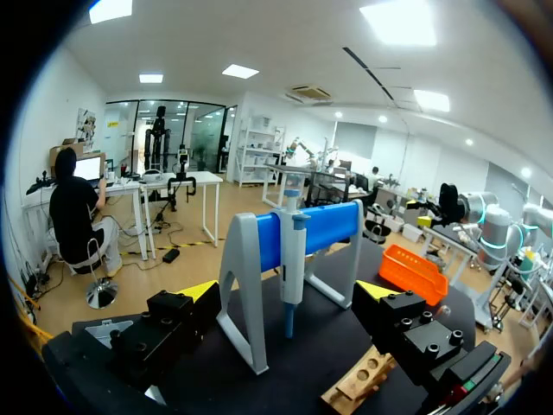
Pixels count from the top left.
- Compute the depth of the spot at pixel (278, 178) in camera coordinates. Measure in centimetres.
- 521.5 centimetres
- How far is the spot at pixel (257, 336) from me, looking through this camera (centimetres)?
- 21.7 centimetres
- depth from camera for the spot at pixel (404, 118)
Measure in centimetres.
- 312.7 centimetres
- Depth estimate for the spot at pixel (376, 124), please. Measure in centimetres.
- 442.6 centimetres
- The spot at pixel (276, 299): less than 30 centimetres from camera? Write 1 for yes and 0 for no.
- 0
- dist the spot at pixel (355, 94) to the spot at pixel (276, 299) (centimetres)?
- 409.2 centimetres
